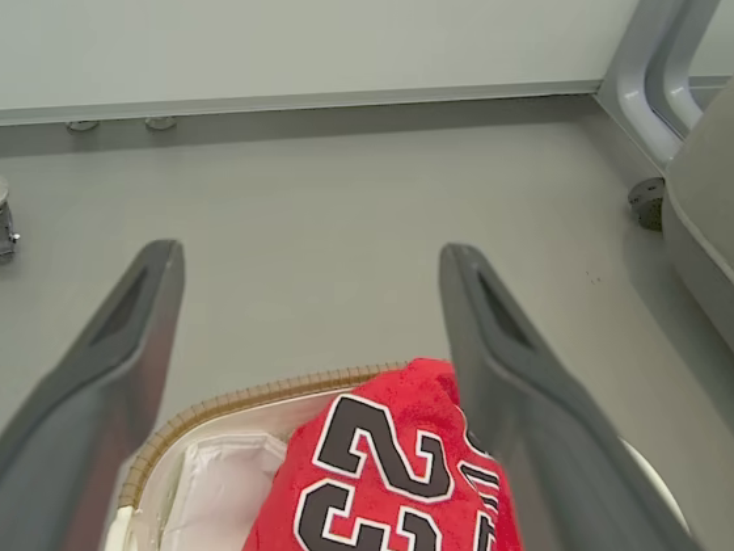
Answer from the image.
Which is further off, the spot at pixel (724, 386) or the jersey near (371, 512)? -> the spot at pixel (724, 386)
Which one's further back, the spot at pixel (632, 399) or the spot at pixel (625, 192)? -> the spot at pixel (625, 192)
Need depth of the spot at pixel (43, 21) from the camera. -> approx. 566 mm
